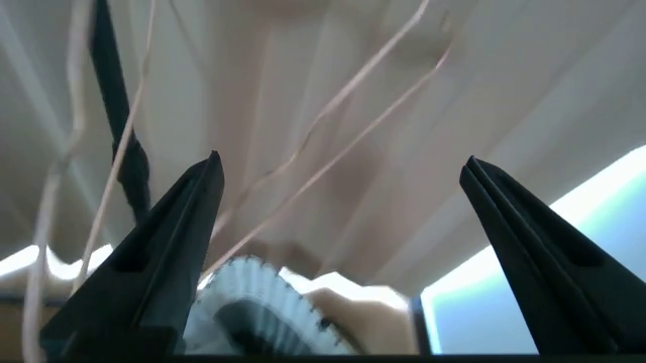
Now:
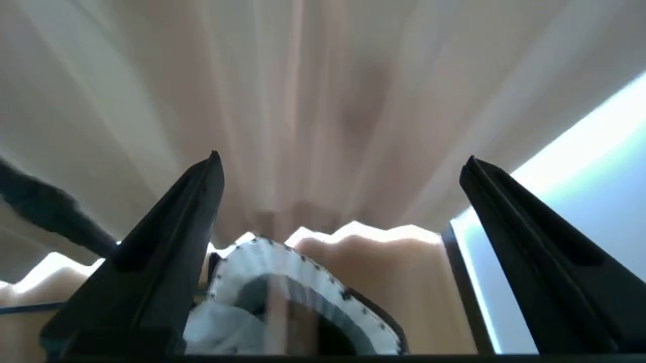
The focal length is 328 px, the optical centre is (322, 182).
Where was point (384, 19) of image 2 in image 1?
[396, 96]
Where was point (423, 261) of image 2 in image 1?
[388, 325]
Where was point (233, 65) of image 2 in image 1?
[273, 104]
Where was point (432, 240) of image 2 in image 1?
[400, 306]
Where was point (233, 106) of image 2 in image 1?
[260, 137]
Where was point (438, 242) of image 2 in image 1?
[405, 310]
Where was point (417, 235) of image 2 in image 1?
[386, 299]
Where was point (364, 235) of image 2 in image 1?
[336, 290]
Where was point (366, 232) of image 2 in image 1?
[341, 286]
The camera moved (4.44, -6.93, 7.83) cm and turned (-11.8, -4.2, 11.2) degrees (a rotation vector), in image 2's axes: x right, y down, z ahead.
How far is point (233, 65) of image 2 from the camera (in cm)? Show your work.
Same point in image 1: (273, 104)
Lens distortion: small
Corrected for the turn = (273, 104) rotated by (11.8, 4.2, -11.2) degrees = (273, 39)
Disparity in x = 273 − 233 = 40 px
Pixels from centre = 273 − 322 = -49 px
Depth = (focal length × move right − pixels from centre × move ahead) / disparity = (328 × 4.44 − (-49) × 7.83) / 40 = (1456.32 − (-383.67)) / 40 = 1839.99 / 40 = 46.0 cm
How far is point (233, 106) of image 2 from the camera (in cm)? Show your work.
Same point in image 1: (260, 137)
Lens distortion: small
Corrected for the turn = (260, 137) rotated by (11.8, 4.2, -11.2) degrees = (268, 78)
Disparity in x = 268 − 233 = 35 px
Pixels from centre = 268 − 322 = -54 px
Depth = (focal length × move right − pixels from centre × move ahead) / disparity = (328 × 4.44 − (-54) × 7.83) / 35 = (1456.32 − (-422.82)) / 35 = 1879.14 / 35 = 53.7 cm
